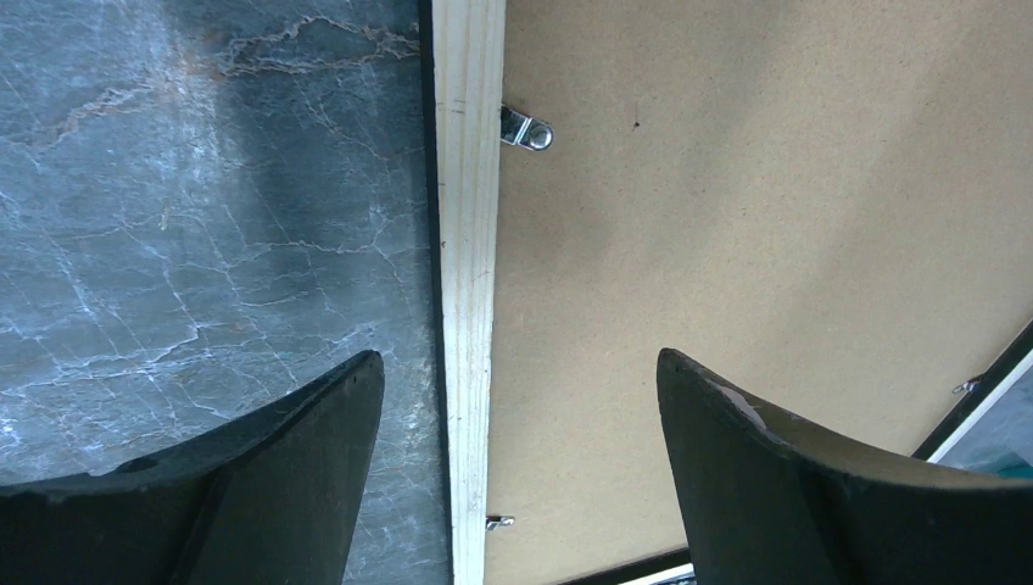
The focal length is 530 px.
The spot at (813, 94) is 0.0 centimeters above the work surface.
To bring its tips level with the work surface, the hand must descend 3.2 centimeters.
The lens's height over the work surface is 13.4 centimeters.
